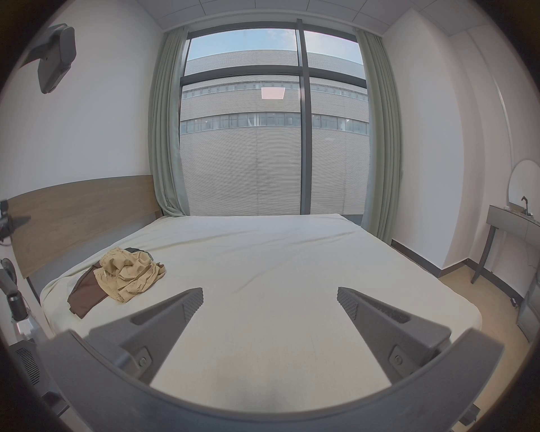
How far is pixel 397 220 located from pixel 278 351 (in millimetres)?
1810

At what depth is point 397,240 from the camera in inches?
52.33

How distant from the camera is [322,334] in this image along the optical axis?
0.308m

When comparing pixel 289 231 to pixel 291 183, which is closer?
pixel 289 231

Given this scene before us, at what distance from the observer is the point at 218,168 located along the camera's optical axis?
1.456 m

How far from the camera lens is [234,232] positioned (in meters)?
1.024

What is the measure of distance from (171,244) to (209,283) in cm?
48.4

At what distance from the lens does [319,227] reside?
3.568 feet

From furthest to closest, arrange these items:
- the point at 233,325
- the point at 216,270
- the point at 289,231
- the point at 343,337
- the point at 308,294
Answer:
the point at 289,231 → the point at 216,270 → the point at 308,294 → the point at 233,325 → the point at 343,337

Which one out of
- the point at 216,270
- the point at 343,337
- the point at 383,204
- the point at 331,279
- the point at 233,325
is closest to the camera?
the point at 343,337

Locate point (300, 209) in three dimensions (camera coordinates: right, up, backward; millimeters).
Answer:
(335, 78, -1569)

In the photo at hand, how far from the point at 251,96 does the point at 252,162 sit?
0.730 m

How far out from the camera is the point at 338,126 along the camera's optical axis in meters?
1.298

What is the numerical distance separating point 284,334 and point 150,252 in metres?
0.828

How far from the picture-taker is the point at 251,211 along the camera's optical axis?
1.590 metres

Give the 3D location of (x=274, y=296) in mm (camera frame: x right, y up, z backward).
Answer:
(18, -273, -459)

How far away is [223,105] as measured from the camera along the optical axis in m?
1.278

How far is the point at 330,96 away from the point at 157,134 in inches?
72.81

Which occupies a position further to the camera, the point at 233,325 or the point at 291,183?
the point at 291,183

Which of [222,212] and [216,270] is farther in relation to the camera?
[222,212]

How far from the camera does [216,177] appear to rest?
147.8 centimetres

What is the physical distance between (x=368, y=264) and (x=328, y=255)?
0.682 ft

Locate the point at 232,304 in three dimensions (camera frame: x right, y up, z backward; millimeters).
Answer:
(-120, -285, -421)
